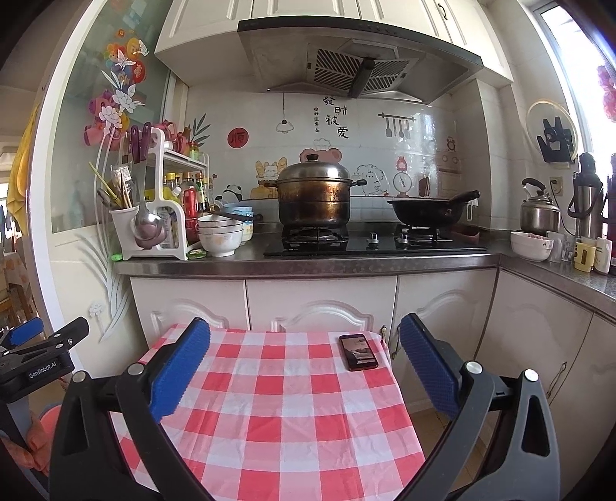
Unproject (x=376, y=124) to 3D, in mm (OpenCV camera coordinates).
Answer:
(355, -629, 1014)

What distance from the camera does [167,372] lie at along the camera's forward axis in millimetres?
72

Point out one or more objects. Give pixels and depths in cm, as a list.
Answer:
- pot (314, 200): 72.9 cm

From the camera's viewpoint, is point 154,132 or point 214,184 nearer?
point 154,132

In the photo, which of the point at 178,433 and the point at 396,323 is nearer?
the point at 178,433

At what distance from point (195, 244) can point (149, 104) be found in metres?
0.697

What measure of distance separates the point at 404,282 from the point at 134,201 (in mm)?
776

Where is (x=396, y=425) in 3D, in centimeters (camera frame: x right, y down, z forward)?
(15.5, 29.4, 29.6)

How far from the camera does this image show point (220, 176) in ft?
3.455

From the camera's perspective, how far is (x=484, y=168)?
32.80 inches

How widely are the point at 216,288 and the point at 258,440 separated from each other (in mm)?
421

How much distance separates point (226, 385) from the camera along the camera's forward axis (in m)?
0.409

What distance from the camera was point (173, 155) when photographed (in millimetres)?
620

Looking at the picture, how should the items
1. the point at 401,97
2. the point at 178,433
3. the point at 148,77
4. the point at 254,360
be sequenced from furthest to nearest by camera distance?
the point at 401,97 → the point at 148,77 → the point at 254,360 → the point at 178,433

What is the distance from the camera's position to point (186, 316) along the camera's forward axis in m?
0.631

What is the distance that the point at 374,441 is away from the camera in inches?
10.64

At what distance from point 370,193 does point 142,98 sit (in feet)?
3.717

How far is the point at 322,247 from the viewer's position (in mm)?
712
